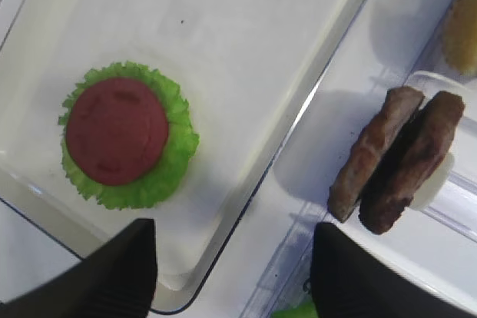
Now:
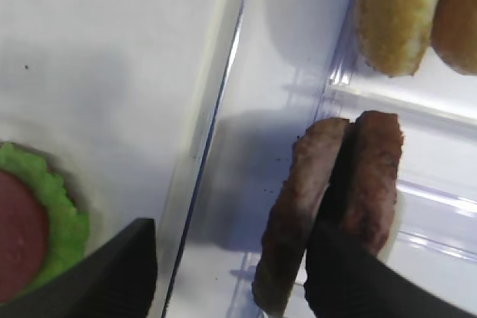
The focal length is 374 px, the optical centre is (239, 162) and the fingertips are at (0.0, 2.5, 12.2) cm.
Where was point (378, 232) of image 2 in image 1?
[437, 154]
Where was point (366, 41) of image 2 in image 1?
[450, 39]
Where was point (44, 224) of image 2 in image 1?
[165, 135]
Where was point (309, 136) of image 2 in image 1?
[401, 85]
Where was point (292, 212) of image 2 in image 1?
[381, 129]
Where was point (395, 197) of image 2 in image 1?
[452, 138]
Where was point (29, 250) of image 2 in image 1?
[150, 150]
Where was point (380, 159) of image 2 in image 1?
[447, 112]
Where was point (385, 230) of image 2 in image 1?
[442, 154]
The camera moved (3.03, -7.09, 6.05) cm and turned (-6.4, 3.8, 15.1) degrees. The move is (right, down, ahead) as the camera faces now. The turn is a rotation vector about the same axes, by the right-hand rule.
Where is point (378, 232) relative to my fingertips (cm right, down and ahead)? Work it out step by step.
Same point in image 1: (437, 154)
Lens distortion: small
Without the rotation = (437, 154) rotated by (6.4, -3.8, -15.1) degrees = (395, 66)
Parallax in y = 66 - 232 = -166 px
Pixels from centre = 66 - 162 = -96 px
Depth = (focal length * move down - pixels from centre * move ahead) / parallax = (374 * (-7.09) - (-96) * 6.05) / (-166) = (-2651.66 - (-580.8)) / (-166) = -2070.86 / (-166) = 12.5 cm
Right of the camera = (x - centre x) * depth / focal length = (378 - 239) * 12.5 / 374 = 4.6 cm
Down from the camera = (y - centre y) * depth / focal length = (232 - 162) * 12.5 / 374 = 2.3 cm
Offset = (right, down, depth) - fingertips = (4.6, 2.3, 12.5) - (0.0, 2.5, 12.2) = (4.6, -0.2, 0.3) cm
Between the fingers? maybe
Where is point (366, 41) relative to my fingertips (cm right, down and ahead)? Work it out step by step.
Same point in image 1: (450, 39)
Lens distortion: small
Without the rotation = (450, 39) rotated by (6.4, -3.8, -15.1) degrees = (384, -54)
Parallax in y = -54 - 41 = -95 px
Pixels from centre = -54 - 162 = -216 px
Depth = (focal length * move down - pixels from centre * move ahead) / parallax = (374 * (-7.09) - (-216) * 6.05) / (-95) = (-2651.66 - (-1306.8)) / (-95) = -1344.86 / (-95) = 14.2 cm
Right of the camera = (x - centre x) * depth / focal length = (366 - 239) * 14.2 / 374 = 4.8 cm
Down from the camera = (y - centre y) * depth / focal length = (41 - 162) * 14.2 / 374 = -4.6 cm
Offset = (right, down, depth) - fingertips = (4.8, -4.6, 14.2) - (0.0, 2.5, 12.2) = (4.8, -7.1, 2.0) cm
Between the fingers? no
